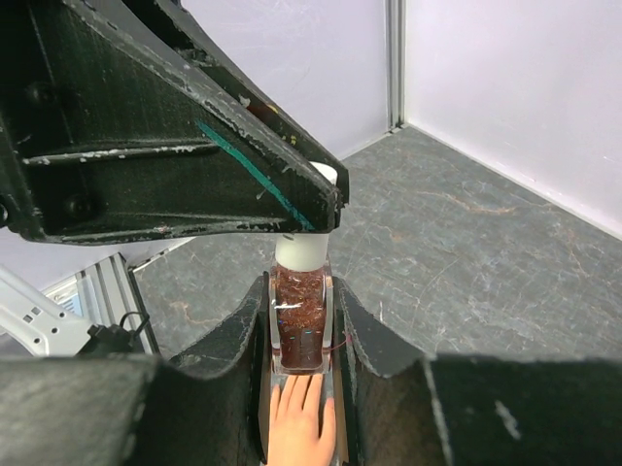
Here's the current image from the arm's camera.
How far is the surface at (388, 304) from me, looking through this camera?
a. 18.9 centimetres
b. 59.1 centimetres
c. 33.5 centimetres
b
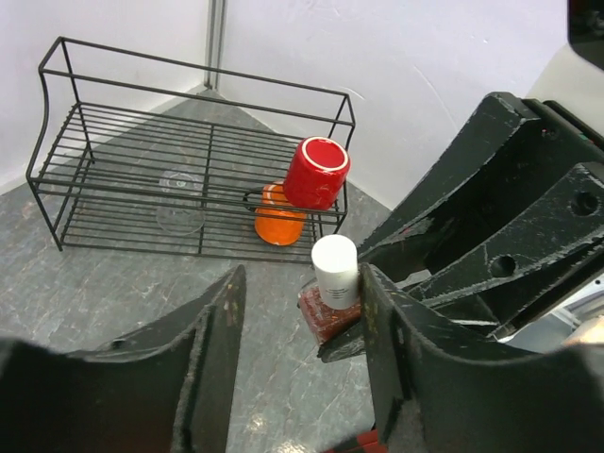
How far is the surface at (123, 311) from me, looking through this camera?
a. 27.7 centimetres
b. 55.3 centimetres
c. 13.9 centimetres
b
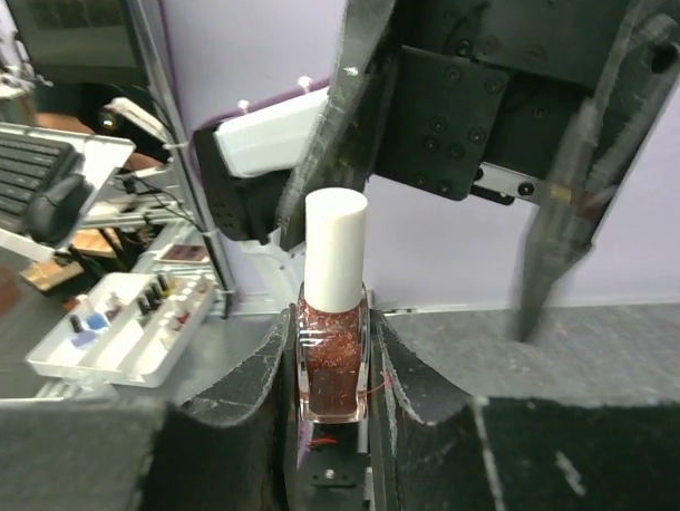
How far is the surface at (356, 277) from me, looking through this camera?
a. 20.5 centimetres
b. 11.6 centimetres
b
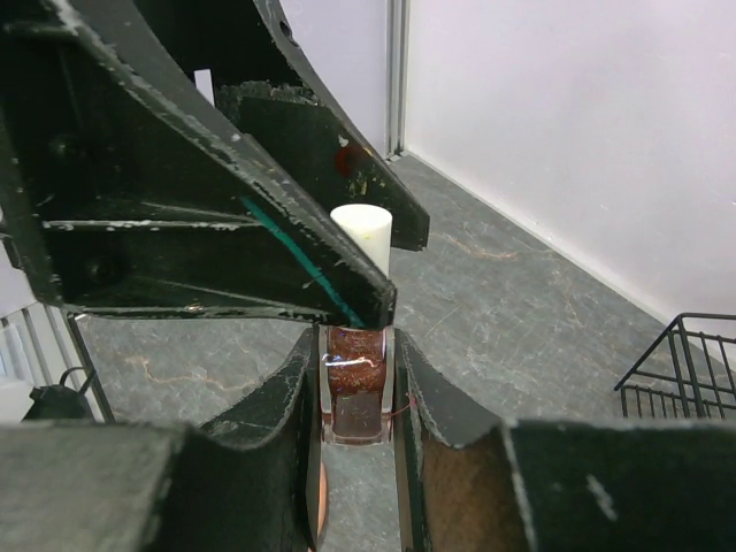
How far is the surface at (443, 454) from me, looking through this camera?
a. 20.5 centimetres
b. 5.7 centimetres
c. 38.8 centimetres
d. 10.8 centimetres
b
